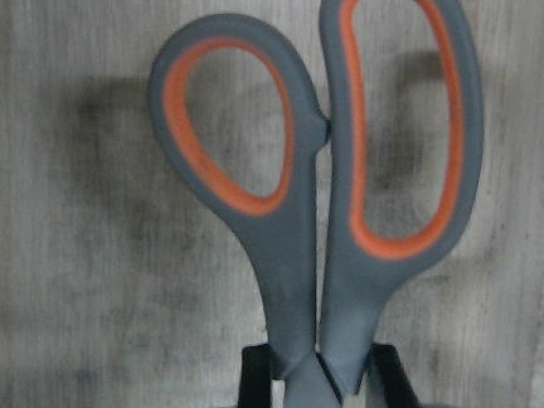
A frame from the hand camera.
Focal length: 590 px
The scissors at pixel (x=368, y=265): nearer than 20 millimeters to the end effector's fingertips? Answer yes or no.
No

